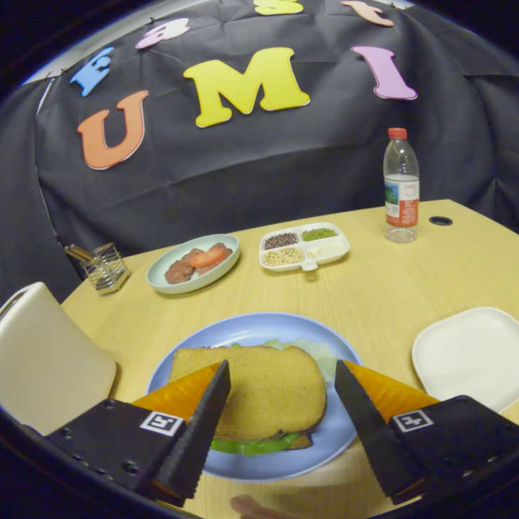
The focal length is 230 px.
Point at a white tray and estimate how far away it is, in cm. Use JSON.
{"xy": [318, 256], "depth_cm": 38.7}
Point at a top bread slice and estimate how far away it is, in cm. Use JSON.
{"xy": [277, 398], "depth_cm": 13.8}
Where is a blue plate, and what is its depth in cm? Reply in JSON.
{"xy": [251, 329], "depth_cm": 24.9}
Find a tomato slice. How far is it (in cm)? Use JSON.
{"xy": [210, 256], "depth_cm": 44.1}
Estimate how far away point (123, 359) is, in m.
0.238
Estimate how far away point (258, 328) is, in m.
0.247
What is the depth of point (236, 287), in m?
0.372
